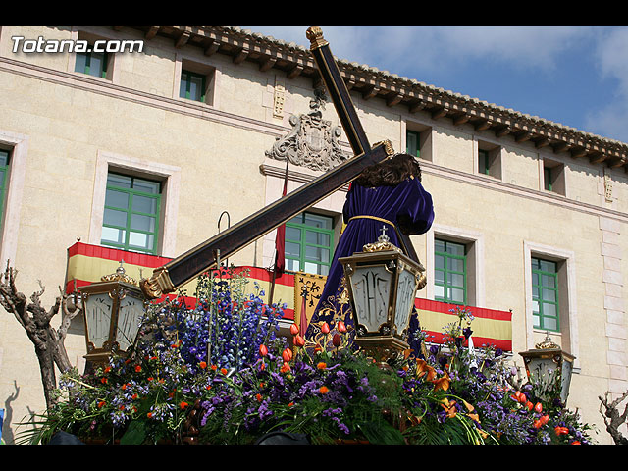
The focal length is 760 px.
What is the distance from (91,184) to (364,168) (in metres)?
8.02

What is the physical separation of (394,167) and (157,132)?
892 cm

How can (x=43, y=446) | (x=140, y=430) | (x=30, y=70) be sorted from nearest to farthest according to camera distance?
1. (x=43, y=446)
2. (x=140, y=430)
3. (x=30, y=70)

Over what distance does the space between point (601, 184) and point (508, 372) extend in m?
16.2

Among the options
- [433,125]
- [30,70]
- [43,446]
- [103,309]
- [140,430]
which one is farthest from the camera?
[433,125]

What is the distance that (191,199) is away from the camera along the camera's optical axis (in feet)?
46.2

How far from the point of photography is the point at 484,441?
366 centimetres

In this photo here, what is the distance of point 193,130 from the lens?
570 inches

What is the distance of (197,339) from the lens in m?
4.73

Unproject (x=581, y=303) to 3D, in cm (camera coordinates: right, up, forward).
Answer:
(631, -161, 1800)

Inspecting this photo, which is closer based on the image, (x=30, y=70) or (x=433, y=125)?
(x=30, y=70)

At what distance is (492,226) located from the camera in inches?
685

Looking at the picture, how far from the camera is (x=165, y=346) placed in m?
4.76

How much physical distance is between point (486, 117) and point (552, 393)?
1304 centimetres

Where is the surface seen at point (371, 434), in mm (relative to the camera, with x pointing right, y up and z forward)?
(244, -846, 3248)

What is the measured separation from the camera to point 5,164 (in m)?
12.9

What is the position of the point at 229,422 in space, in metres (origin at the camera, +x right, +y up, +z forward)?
(-0.40, -0.88, 3.58)

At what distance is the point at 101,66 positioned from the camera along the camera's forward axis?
1422cm

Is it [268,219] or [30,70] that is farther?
[30,70]

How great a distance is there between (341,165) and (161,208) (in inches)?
321

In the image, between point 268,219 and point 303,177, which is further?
point 303,177

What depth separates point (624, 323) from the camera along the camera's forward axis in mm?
18562

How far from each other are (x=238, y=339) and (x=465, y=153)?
1363 centimetres
